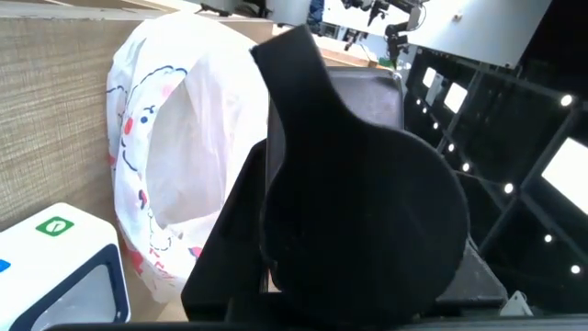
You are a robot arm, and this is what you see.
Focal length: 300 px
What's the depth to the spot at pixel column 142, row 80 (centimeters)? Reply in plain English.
Relative to the camera, the spot at pixel column 142, row 80 sits at a depth of 23.9 centimeters.
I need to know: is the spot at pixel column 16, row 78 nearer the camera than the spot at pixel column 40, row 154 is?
Yes.
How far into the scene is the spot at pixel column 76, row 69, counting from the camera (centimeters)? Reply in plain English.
The z-distance from the camera to the spot at pixel column 76, row 69 is 23.4 centimeters.
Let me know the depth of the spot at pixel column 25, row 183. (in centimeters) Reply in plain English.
Measured from the camera, the spot at pixel column 25, row 183 is 21.9 centimeters away.
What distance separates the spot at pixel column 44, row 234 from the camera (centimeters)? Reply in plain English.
The spot at pixel column 44, row 234 lies at roughly 20.7 centimeters from the camera.
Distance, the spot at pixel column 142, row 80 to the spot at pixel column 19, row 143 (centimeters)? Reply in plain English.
As the crow flies, the spot at pixel column 142, row 80 to the spot at pixel column 19, row 143 is 9.3 centimeters.
